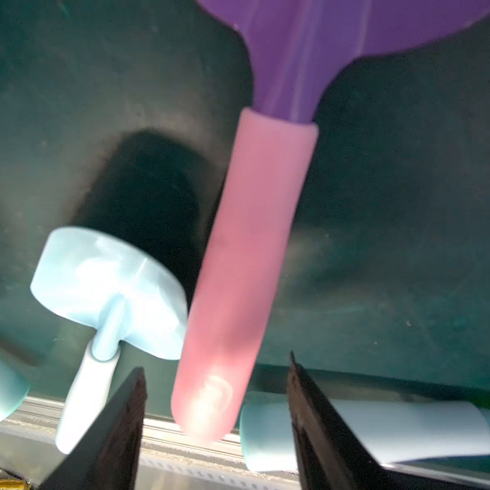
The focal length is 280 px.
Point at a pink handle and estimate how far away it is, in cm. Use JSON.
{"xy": [275, 145], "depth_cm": 5.8}
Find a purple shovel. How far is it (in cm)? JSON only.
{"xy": [305, 38], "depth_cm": 5.2}
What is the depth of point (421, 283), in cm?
8.9
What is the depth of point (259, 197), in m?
0.063
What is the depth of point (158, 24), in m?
0.061
